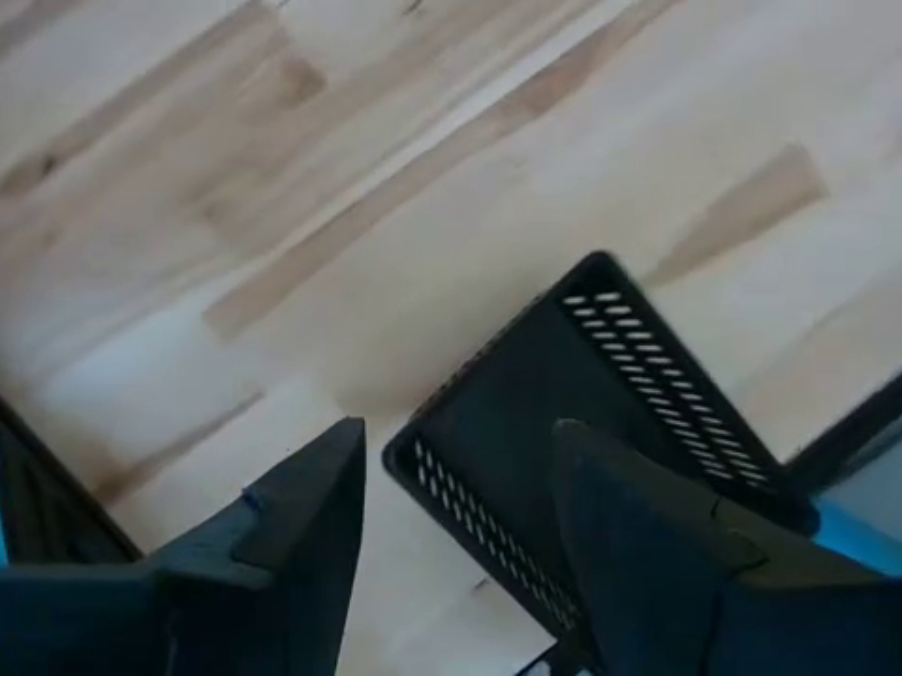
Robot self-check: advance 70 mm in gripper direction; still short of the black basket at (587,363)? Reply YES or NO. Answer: YES
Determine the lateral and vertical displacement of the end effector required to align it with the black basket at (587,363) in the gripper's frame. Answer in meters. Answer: 0.069 m to the right / 0.049 m down
